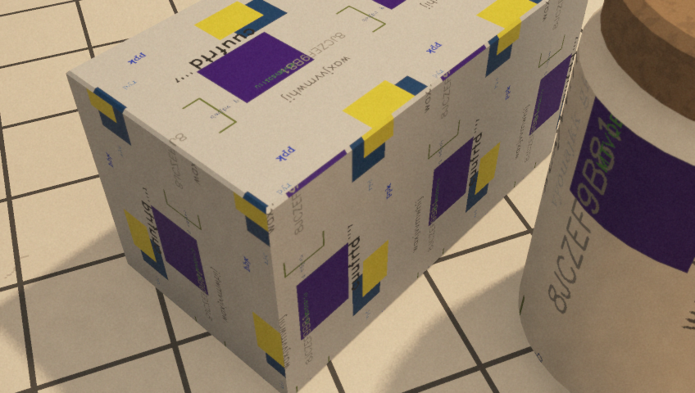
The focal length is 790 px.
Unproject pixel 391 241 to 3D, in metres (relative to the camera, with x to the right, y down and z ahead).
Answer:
(0.011, 0.012, 0.207)

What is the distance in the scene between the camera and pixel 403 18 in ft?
0.660

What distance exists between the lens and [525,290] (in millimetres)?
211

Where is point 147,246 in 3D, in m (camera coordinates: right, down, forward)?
(-0.055, 0.014, 0.217)

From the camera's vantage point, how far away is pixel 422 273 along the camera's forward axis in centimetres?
23.5

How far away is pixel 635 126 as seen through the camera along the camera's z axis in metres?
0.145

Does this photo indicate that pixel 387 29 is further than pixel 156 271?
No

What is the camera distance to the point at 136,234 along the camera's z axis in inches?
8.57

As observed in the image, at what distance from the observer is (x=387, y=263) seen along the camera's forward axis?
0.694 ft

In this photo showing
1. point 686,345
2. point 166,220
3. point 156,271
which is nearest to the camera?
point 686,345

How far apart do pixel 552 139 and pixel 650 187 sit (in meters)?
0.120

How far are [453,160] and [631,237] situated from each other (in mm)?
63

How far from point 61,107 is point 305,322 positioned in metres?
0.152

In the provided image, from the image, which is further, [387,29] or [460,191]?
[460,191]

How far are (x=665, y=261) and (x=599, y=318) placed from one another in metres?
0.028

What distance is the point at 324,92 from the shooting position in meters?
0.180

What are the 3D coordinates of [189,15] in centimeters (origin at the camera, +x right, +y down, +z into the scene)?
(-4.0, -4.7, 20.3)

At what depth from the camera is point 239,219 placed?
0.542ft

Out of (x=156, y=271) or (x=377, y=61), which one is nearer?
(x=377, y=61)

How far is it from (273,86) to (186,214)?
0.036 m

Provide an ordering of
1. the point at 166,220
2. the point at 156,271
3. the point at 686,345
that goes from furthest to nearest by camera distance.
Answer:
the point at 156,271, the point at 166,220, the point at 686,345

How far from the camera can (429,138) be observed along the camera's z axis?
0.194 meters

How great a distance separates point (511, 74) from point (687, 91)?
0.081 metres
